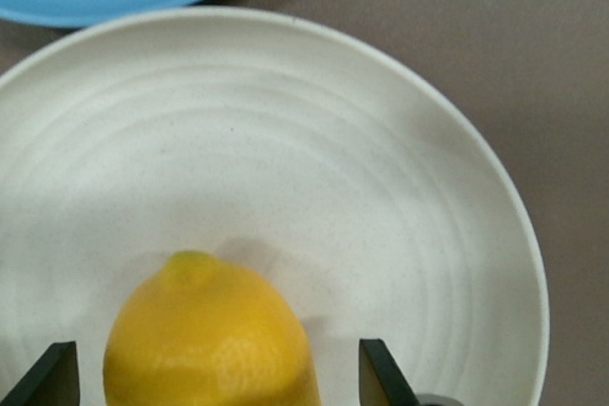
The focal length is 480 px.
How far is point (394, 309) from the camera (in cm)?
17.6
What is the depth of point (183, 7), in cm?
14.4
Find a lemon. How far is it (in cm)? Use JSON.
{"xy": [213, 370], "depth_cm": 13.2}
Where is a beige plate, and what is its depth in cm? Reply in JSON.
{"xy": [223, 160], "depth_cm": 17.2}
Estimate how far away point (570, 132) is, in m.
0.171
